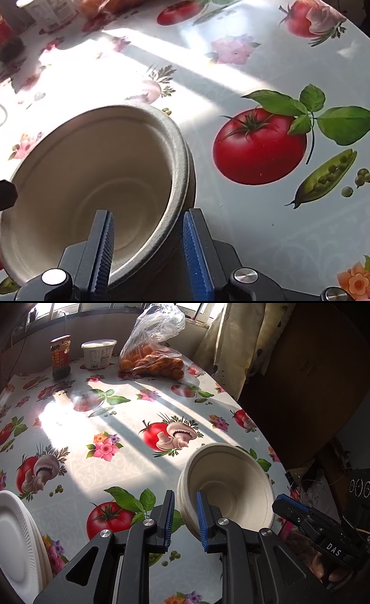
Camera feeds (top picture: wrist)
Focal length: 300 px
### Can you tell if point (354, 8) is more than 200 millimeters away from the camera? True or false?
true

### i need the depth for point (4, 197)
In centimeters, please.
16.1 centimeters

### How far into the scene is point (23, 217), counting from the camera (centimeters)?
17.5 centimeters

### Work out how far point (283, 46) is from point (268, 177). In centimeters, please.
14.2 centimeters

